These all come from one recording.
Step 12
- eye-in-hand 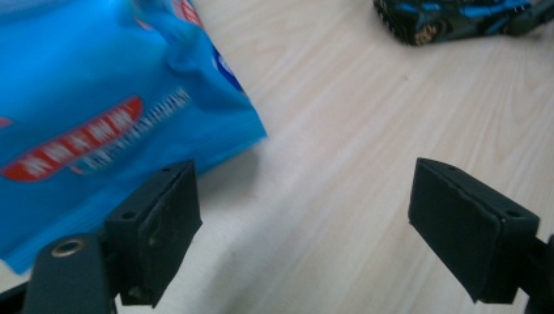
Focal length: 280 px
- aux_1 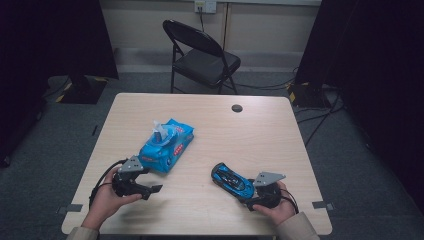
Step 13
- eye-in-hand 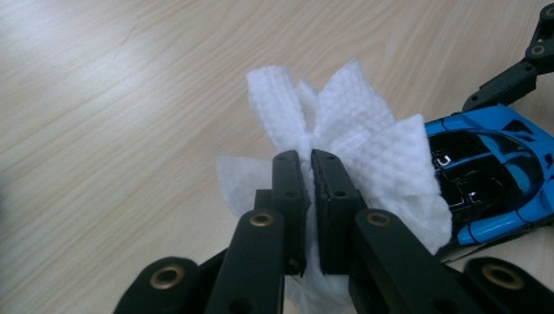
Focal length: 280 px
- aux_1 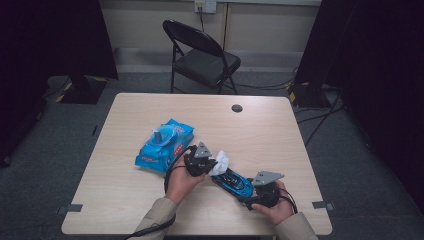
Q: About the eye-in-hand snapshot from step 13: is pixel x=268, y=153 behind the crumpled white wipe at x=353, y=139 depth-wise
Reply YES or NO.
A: YES.
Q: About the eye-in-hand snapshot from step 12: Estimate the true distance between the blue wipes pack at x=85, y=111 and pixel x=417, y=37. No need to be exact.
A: 23 cm.
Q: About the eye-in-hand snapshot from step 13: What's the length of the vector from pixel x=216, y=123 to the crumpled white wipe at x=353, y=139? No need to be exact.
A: 10 cm.
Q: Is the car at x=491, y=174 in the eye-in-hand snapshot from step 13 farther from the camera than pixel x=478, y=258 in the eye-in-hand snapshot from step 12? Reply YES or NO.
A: YES.
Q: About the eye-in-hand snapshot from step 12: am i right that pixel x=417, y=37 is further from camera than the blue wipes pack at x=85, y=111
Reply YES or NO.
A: YES.
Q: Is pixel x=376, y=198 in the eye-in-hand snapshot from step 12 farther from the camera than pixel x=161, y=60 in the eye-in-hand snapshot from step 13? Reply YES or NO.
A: NO.
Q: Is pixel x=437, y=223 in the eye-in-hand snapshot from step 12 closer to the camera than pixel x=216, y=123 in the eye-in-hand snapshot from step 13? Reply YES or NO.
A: YES.
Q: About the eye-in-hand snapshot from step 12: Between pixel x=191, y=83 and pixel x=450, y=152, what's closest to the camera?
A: Pixel x=191, y=83.
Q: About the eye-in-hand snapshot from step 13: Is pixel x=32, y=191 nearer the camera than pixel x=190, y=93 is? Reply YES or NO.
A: YES.
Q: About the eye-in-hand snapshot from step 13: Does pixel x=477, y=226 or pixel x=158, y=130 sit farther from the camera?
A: Pixel x=158, y=130.
